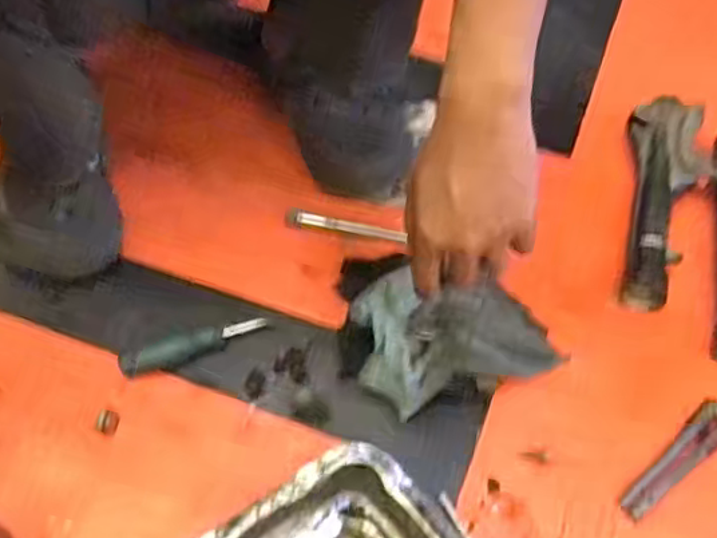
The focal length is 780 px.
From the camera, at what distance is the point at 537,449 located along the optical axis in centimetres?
65.7

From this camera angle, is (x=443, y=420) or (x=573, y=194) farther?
(x=573, y=194)

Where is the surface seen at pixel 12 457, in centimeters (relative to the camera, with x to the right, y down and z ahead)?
(-27.8, 15.1, 62.9)

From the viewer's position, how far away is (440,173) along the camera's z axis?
49.5 cm

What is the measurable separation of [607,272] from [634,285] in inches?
1.17

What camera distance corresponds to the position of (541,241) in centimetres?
80.1

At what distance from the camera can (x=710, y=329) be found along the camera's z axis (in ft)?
2.46

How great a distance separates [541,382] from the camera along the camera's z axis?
27.42 inches

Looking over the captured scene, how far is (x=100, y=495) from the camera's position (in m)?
0.62

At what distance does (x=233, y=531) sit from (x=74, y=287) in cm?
31.0

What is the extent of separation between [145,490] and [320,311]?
223 millimetres

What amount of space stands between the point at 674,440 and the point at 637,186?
0.957ft

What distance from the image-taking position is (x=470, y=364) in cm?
69.3

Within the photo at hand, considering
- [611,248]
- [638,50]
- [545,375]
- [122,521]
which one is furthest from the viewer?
[638,50]

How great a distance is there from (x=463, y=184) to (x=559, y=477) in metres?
0.29

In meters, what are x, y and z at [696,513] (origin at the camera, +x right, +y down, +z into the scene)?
(0.277, 0.200, 0.633)

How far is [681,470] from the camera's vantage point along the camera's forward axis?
65.1cm

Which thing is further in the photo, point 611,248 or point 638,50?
point 638,50

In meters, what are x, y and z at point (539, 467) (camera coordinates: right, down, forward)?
(0.152, 0.167, 0.650)

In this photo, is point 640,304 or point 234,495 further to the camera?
point 640,304

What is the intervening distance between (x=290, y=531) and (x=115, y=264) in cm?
32.3

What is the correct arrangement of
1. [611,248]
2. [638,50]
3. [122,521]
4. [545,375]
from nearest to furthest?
1. [122,521]
2. [545,375]
3. [611,248]
4. [638,50]

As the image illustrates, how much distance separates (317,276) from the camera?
774 mm
